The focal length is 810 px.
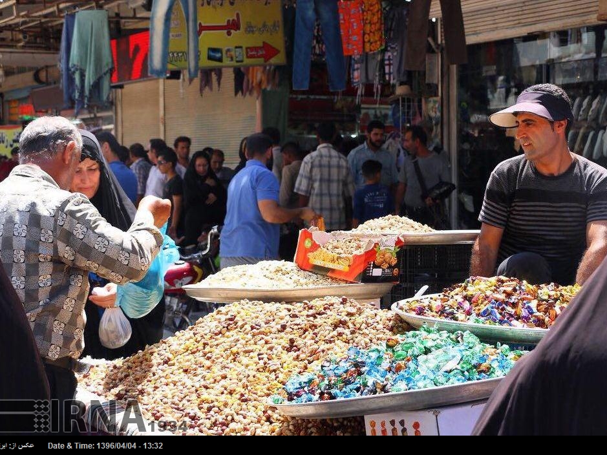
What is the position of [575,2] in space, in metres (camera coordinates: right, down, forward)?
(2.77, -2.28, 8.24)

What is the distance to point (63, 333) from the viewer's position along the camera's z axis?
10.3 feet

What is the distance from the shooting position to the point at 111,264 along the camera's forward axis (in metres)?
3.15

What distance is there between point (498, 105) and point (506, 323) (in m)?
6.50

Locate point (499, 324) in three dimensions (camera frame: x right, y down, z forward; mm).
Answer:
(834, 414, 3451)

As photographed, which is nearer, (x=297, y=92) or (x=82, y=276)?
(x=82, y=276)

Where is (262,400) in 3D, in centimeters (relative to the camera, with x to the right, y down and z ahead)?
(-18, 78, 364)

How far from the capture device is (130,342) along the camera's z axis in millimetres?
4805

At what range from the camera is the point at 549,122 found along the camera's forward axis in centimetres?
437

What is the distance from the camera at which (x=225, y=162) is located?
1383 cm

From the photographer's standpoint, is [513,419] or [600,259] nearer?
[513,419]

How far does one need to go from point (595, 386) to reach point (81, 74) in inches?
436

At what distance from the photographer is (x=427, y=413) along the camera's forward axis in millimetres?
2967

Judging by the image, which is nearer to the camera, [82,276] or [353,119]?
[82,276]

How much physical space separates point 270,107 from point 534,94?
799 cm

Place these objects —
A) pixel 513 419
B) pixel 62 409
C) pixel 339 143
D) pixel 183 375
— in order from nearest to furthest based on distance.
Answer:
pixel 513 419 < pixel 62 409 < pixel 183 375 < pixel 339 143

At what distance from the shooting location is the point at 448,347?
10.8ft

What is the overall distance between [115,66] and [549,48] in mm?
7737

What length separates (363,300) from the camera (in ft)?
15.9

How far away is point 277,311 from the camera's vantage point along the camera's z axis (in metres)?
4.46

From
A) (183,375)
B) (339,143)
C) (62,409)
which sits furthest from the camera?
(339,143)

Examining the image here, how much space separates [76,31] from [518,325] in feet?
31.9

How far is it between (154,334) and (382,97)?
7.88m
